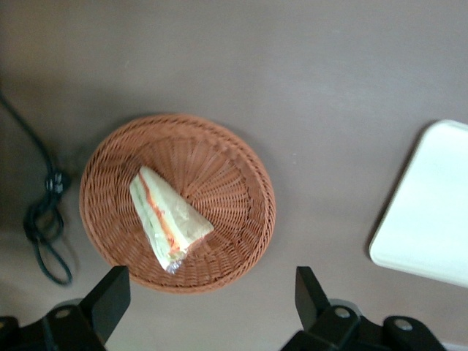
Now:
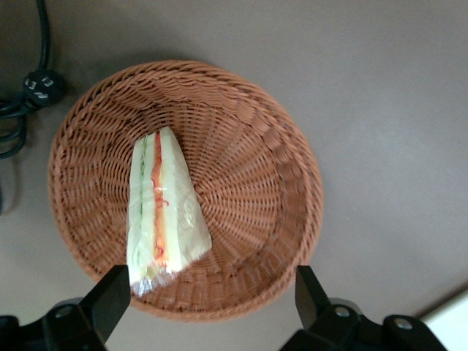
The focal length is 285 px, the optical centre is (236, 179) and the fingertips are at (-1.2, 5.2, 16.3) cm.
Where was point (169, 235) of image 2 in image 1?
[173, 229]
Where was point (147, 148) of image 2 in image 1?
[137, 186]
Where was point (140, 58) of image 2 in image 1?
[105, 132]
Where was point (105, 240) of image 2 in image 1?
[145, 259]
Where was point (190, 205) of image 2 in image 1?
[182, 207]
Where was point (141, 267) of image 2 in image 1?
[165, 255]
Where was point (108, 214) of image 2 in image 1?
[138, 242]
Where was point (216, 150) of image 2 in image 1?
[181, 163]
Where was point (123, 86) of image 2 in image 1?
[103, 156]
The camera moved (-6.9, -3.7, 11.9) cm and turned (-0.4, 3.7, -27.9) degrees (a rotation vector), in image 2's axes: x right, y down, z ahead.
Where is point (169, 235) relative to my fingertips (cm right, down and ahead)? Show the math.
In image 1: (173, 229)
Lens distortion: small
Corrected for the turn = (173, 229) rotated by (0.4, -3.7, 27.9) degrees = (138, 188)
Shift in y = 188 − 235 = -47 px
Pixels from centre = 188 − 179 = 9 px
Depth = (focal length × move down − pixels from centre × move ahead) ÷ shift = (285 × (-3.7) − 9 × 11.9) ÷ (-47) = (-1054.5 − 107.1) ÷ (-47) = -1161.6 ÷ (-47) = 24.7 cm
Right of the camera = (x − centre x) × depth ÷ focal length = (169 − 236) × 24.7 ÷ 285 = -5.8 cm
Down from the camera = (y − centre y) × depth ÷ focal length = (235 − 179) × 24.7 ÷ 285 = 4.9 cm
Offset = (right, down, depth) − fingertips = (-5.8, 4.9, 24.7) − (-1.2, 5.2, 16.3) = (-4.6, -0.3, 8.4) cm
Would the fingertips close on that exact spot? no
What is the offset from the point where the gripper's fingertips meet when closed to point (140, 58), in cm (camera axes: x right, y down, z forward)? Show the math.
In image 1: (105, 132)
Lens distortion: small, but the parallax is too slight for a reliable depth
Estimated depth ≈ 30.9 cm
Right of the camera ≈ -10.4 cm
Down from the camera ≈ -13.3 cm
Offset = (right, down, depth) − fingertips = (-10.4, -13.3, 30.9) − (-1.2, 5.2, 16.3) = (-9.2, -18.5, 14.6) cm
Would the fingertips close on that exact spot? no
